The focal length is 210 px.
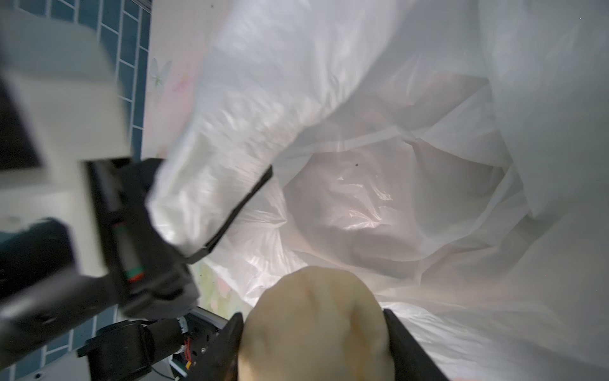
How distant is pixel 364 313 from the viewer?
0.261ft

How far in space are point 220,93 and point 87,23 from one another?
2.538 ft

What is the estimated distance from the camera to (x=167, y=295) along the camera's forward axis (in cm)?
11.0

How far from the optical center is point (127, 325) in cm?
34.9

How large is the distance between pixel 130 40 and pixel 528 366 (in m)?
0.976

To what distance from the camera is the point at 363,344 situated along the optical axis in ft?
0.244

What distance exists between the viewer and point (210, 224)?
0.370 feet

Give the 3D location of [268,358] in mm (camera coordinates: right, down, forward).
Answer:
(-14, 50, 71)

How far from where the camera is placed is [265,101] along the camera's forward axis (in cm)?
7.4

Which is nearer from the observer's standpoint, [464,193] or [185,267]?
[185,267]

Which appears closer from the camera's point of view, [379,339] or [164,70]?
[379,339]

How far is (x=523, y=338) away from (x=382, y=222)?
0.154m

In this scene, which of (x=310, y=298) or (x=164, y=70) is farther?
(x=164, y=70)

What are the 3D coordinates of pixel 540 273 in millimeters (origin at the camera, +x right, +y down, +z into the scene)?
(205, 62, 189)

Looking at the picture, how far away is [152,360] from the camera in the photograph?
1.149 feet

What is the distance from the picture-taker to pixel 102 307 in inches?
4.66

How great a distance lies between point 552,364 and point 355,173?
24.1 cm
